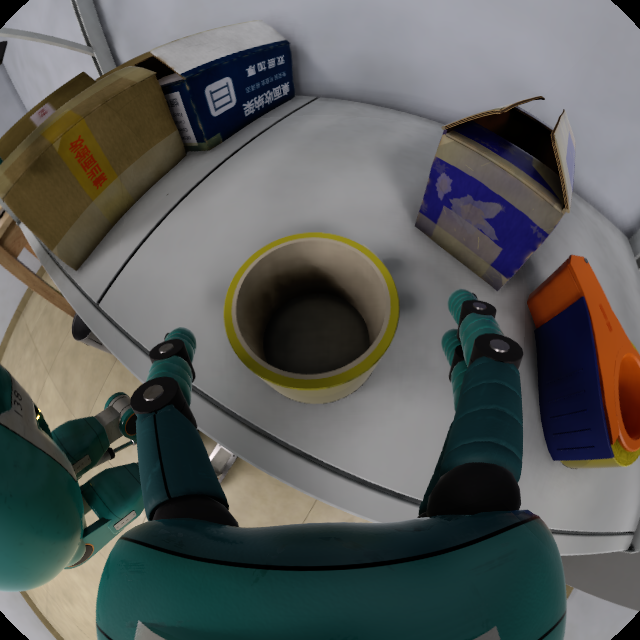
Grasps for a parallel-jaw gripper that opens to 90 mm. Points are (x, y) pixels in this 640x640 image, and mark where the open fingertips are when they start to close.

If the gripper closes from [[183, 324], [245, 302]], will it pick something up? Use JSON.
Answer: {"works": false, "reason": "finger_hits_object"}

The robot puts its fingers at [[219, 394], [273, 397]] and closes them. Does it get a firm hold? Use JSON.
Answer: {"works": false, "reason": "finger_hits_object"}

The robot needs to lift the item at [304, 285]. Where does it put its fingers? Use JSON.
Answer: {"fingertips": [[224, 337], [273, 329]]}

